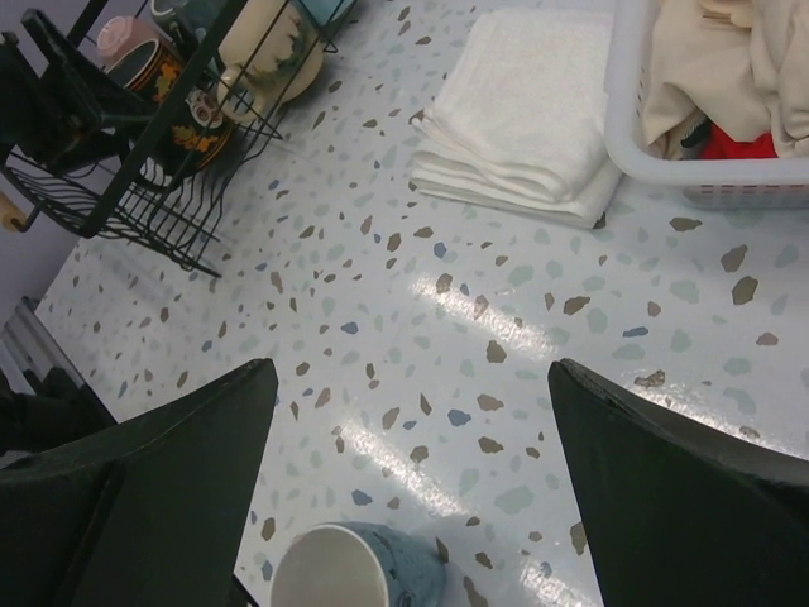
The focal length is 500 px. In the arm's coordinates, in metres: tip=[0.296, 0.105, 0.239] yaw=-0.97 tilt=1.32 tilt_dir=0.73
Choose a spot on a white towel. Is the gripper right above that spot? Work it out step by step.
White towel: pixel (512, 127)
Going straight down, the gripper lands at: (567, 458)
Error right in the image ~ -0.005 m
Error up in the image ~ 0.255 m
Image right, in the arm's axes = (cos(yaw), sin(yaw)) = (cos(-0.97), sin(-0.97)) = (0.565, -0.825)
Image up, in the arm's axes = (-sin(yaw), cos(yaw)) = (0.825, 0.565)
Move = error right * image right + error up * image up = -0.005 * (0.565, -0.825) + 0.255 * (0.825, 0.565) = (0.208, 0.148) m
New position = tip + move = (0.296, 0.105) + (0.208, 0.148) = (0.504, 0.253) m
Distance to move = sqrt(0.208**2 + 0.148**2) = 0.255 m
Lined up (within 0.02 m)? 0.255 >= 0.02, so no
